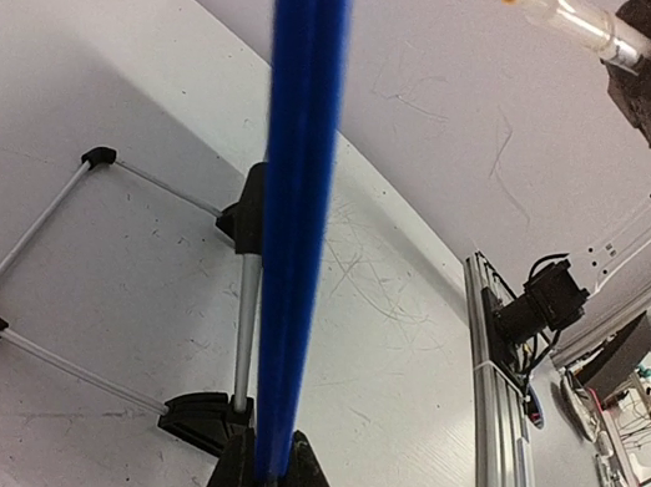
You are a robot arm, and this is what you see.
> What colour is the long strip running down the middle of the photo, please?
The long strip is blue.
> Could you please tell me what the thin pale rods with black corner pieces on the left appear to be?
They appear to be part of a frame made of rods joined by black connectors.
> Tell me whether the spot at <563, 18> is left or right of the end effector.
right
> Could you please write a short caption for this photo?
Tilted wrist-camera view of a scuffed white work surface
